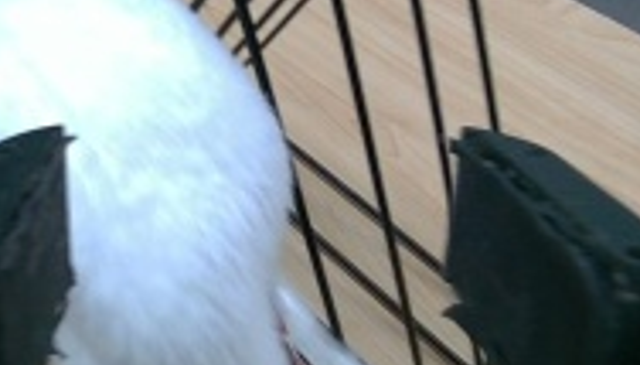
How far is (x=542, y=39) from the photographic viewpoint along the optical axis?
0.46 m

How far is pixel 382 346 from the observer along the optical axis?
324 mm

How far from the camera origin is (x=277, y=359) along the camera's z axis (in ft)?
0.57

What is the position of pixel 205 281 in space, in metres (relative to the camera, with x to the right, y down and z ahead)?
(-0.024, 0.020, 0.151)

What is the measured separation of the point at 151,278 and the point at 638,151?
33.5cm

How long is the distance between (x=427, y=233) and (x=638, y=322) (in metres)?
0.29

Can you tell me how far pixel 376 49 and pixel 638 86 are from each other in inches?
5.77

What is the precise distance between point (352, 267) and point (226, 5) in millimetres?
196

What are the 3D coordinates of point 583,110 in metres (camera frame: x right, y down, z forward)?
(0.141, -0.040, 0.430)

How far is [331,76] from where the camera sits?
42.2 cm

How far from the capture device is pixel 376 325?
1.082ft

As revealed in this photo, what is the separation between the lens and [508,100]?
428 millimetres

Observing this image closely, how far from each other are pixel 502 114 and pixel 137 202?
0.31 meters

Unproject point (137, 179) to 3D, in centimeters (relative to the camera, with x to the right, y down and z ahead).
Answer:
(-3.7, -0.1, 14.8)

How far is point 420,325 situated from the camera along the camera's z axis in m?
0.33

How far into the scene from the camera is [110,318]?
0.484 ft

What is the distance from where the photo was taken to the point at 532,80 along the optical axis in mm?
441
